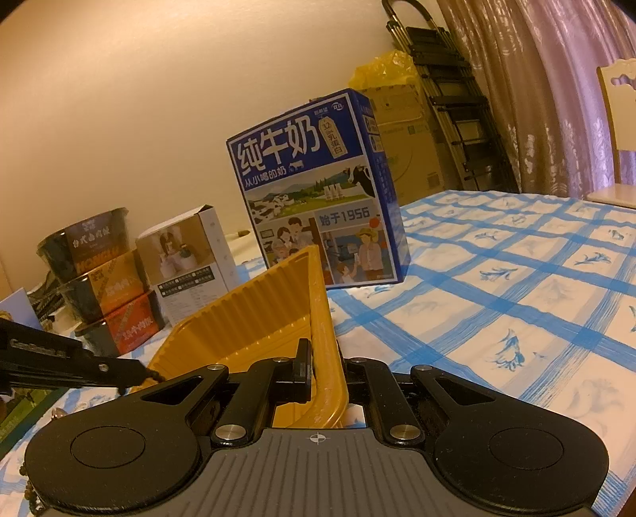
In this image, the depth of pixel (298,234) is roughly 17.8 inches.
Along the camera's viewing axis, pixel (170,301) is 18.9 inches out.
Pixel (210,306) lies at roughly 12.6 inches from the camera.
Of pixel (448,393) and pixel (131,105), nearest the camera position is pixel (448,393).
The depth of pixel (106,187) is 40.2 inches.
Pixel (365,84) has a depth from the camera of 42.2 inches.
